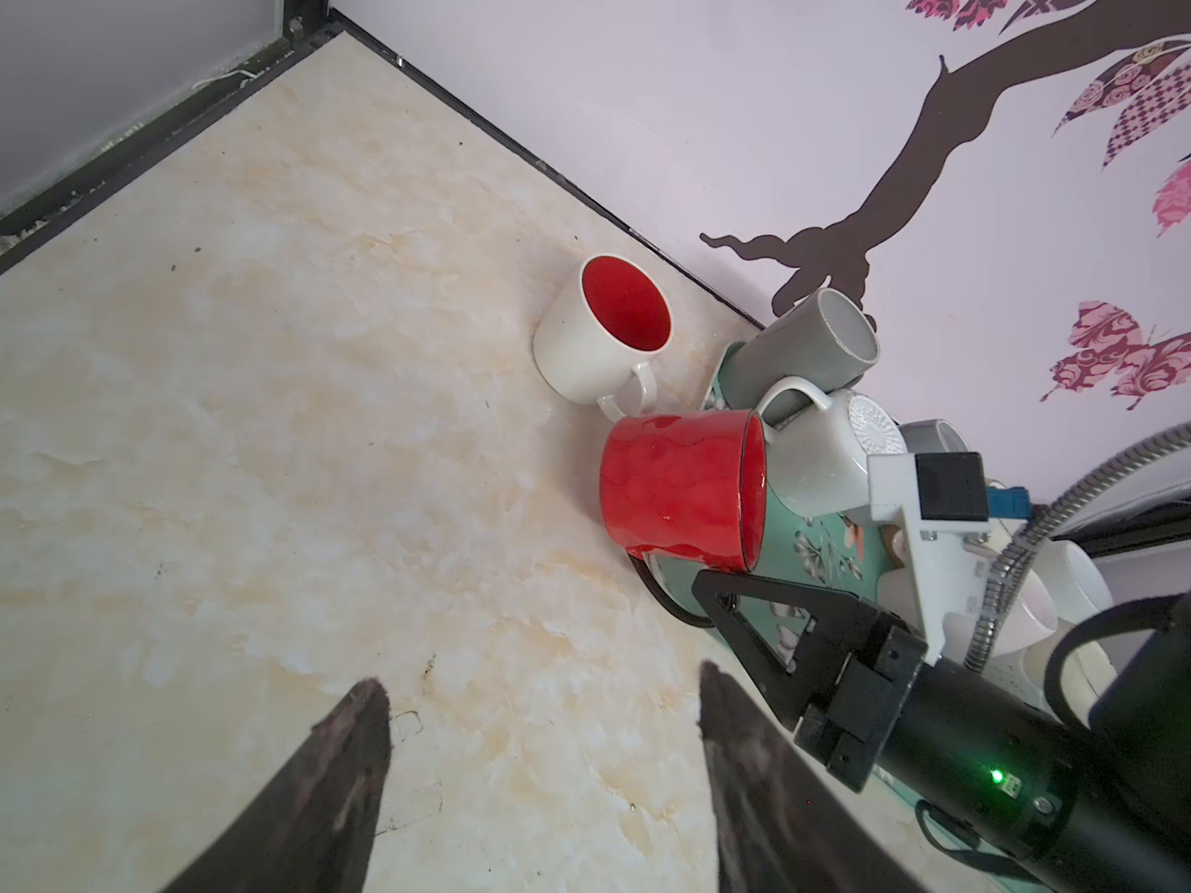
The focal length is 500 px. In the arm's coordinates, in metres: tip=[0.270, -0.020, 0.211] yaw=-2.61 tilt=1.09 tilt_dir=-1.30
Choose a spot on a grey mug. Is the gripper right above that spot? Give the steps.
Grey mug: at (822, 345)
Going straight down, the gripper lands at: (363, 745)
Gap right in the image ≈ 0.304 m
Gap up in the image ≈ 0.266 m
Image right, in the arm's axes = (cos(yaw), sin(yaw)) = (cos(-2.61), sin(-2.61)) = (-0.862, -0.507)
Image up, in the arm's axes = (-sin(yaw), cos(yaw)) = (0.507, -0.862)
Move = gap right × image right + gap up × image up = 0.304 × (-0.862, -0.507) + 0.266 × (0.507, -0.862) = (-0.127, -0.383) m
New position = tip + move = (0.270, -0.020) + (-0.127, -0.383) = (0.143, -0.403) m
Distance to move = √((-0.127)² + (-0.383)²) = 0.404 m
Lined up (within 0.02 m)? 0.404 ≥ 0.02, so no
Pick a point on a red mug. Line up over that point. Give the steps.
Red mug: at (683, 466)
Going straight down, the gripper lands at: (363, 745)
Gap right in the image ≈ 0.138 m
Gap up in the image ≈ 0.126 m
Image right, in the arm's axes = (cos(yaw), sin(yaw)) = (cos(-2.61), sin(-2.61)) = (-0.862, -0.507)
Image up, in the arm's axes = (-sin(yaw), cos(yaw)) = (0.507, -0.862)
Move = gap right × image right + gap up × image up = 0.138 × (-0.862, -0.507) + 0.126 × (0.507, -0.862) = (-0.055, -0.179) m
New position = tip + move = (0.270, -0.020) + (-0.055, -0.179) = (0.215, -0.199) m
Distance to move = √((-0.055)² + (-0.179)²) = 0.187 m
Lined up before the move (within 0.02 m)? 0.187 ≥ 0.02, so no
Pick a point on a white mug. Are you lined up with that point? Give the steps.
White mug: at (624, 314)
Going straight down, the gripper lands at: (363, 745)
Gap right in the image ≈ 0.142 m
Gap up in the image ≈ 0.275 m
Image right, in the arm's axes = (cos(yaw), sin(yaw)) = (cos(-2.61), sin(-2.61)) = (-0.862, -0.507)
Image up, in the arm's axes = (-sin(yaw), cos(yaw)) = (0.507, -0.862)
Move = gap right × image right + gap up × image up = 0.142 × (-0.862, -0.507) + 0.275 × (0.507, -0.862) = (0.017, -0.309) m
New position = tip + move = (0.270, -0.020) + (0.017, -0.309) = (0.287, -0.329) m
Distance to move = √(0.017² + (-0.309)²) = 0.309 m
Lined up (within 0.02 m)? 0.309 ≥ 0.02, so no
